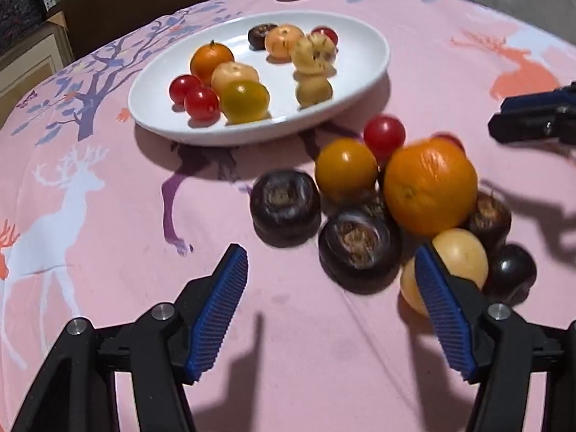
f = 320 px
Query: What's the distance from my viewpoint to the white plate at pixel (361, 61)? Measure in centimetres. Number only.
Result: 29.5
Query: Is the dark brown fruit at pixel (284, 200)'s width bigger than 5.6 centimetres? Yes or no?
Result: No.
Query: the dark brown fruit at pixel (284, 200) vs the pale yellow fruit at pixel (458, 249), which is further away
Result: dark brown fruit
